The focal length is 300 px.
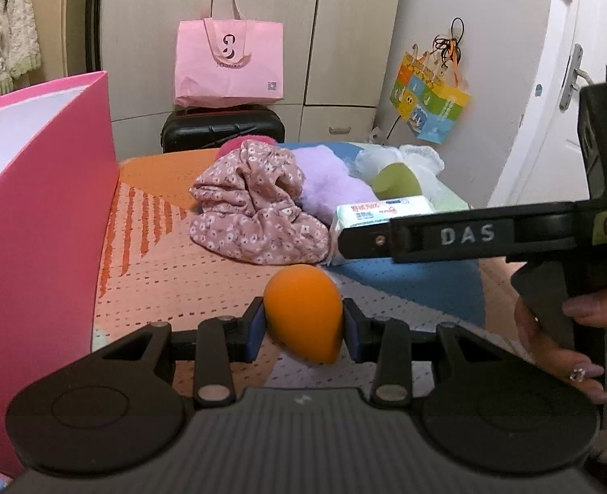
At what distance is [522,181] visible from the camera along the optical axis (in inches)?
28.40

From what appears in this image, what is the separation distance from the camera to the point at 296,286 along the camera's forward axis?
137 mm

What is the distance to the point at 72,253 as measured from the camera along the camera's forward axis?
0.130m

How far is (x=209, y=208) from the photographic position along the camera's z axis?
21.0cm

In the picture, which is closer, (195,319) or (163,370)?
(163,370)

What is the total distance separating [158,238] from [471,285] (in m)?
0.243

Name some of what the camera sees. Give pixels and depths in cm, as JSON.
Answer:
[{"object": "patterned bed cover", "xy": [168, 276], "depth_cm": 18.3}, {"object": "orange egg-shaped sponge", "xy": [304, 315], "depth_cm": 13.2}, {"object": "pink box", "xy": [42, 235], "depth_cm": 9.5}, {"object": "colourful bag", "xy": [430, 93], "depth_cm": 74.3}]

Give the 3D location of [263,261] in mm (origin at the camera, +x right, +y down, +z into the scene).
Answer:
(-27, 10, 201)

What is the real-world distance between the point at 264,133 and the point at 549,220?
31.85 inches

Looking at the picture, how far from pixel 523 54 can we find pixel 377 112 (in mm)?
724

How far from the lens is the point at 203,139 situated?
75.0 centimetres

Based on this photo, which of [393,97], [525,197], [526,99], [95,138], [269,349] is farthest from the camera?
[393,97]

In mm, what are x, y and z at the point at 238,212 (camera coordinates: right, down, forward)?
(-43, -23, 197)

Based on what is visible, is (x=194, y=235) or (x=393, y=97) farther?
(x=393, y=97)

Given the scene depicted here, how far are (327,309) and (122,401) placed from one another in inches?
3.81

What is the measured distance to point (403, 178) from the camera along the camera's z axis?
9.24 inches

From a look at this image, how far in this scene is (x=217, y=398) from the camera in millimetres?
60

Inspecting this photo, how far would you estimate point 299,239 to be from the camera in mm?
196
